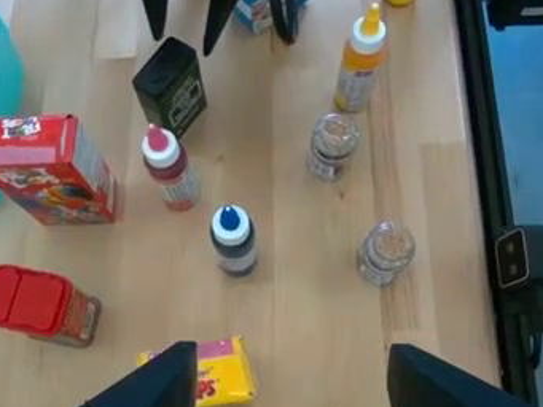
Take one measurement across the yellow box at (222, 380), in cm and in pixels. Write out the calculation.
Real size: about 3.9 cm
Edges: (216, 341), (227, 404)
Size in the image = sqrt((227 - 216)^2 + (404 - 341)^2) = 64 px
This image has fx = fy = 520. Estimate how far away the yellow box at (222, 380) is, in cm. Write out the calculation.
Depth = focal length * real size / size in the image = 520 * 3.9 / 64 = 31.7 cm
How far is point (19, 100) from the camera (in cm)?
53.0
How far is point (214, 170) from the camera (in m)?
0.497
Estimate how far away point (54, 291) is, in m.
0.387
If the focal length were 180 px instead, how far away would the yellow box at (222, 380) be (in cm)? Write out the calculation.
Depth = focal length * real size / size in the image = 180 * 3.9 / 64 = 11.0 cm
